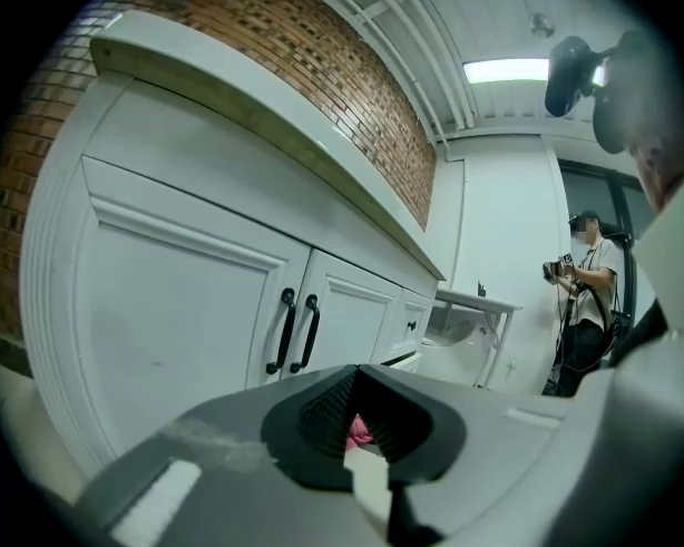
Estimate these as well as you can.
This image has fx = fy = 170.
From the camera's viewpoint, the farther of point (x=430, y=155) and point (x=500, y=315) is point (x=430, y=155).
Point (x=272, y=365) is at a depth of two hundred two millimetres.
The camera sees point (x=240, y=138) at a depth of one hundred thirty-seven millimetres.
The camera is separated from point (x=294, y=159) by one hundred eighty-four millimetres.
